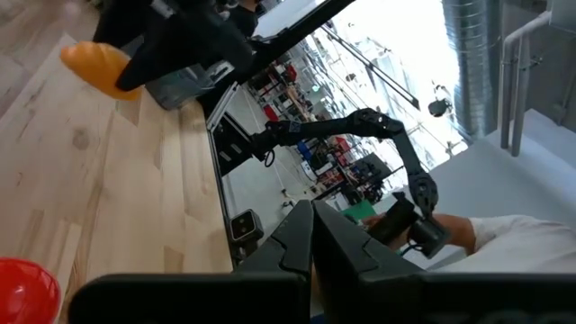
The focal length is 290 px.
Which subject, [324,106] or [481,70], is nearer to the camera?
[481,70]

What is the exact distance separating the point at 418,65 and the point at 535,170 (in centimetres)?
179.0

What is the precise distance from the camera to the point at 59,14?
0.43 metres

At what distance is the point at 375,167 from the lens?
3500mm

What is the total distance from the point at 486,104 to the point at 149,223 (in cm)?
376.3

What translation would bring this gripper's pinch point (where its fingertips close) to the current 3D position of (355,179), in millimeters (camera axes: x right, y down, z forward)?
(798, 166, 3466)

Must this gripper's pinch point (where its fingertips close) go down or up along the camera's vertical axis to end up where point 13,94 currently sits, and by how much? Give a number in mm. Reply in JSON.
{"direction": "up", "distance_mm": 88}

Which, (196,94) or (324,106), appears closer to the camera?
(196,94)

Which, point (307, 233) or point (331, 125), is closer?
point (307, 233)

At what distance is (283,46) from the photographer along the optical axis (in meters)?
0.74

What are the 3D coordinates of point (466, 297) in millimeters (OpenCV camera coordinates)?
(22, 16, 35)

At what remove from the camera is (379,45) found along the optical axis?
13.860ft

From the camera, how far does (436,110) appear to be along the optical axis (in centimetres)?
371.9

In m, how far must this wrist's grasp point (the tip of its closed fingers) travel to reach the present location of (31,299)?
0.18

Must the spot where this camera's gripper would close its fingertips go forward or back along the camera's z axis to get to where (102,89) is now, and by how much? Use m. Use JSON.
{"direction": "forward", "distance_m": 0.136}

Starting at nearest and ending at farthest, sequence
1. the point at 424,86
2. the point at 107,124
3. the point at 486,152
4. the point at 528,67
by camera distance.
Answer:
the point at 107,124, the point at 528,67, the point at 486,152, the point at 424,86

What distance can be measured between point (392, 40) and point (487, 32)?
140.8 cm

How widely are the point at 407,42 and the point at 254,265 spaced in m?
4.26

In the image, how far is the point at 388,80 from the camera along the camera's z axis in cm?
417.4

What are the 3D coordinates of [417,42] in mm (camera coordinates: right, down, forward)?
(1565, -1497, 3560)

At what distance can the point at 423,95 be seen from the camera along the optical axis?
153.73 inches

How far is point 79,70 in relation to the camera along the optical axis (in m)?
0.23

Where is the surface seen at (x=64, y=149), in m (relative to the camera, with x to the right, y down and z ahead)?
(-0.233, -0.015, 0.298)

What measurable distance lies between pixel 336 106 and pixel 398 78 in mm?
953

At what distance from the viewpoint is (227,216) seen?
0.53 meters

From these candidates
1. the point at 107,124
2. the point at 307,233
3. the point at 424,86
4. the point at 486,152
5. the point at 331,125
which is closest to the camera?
the point at 307,233

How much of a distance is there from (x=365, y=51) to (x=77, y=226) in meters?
4.57
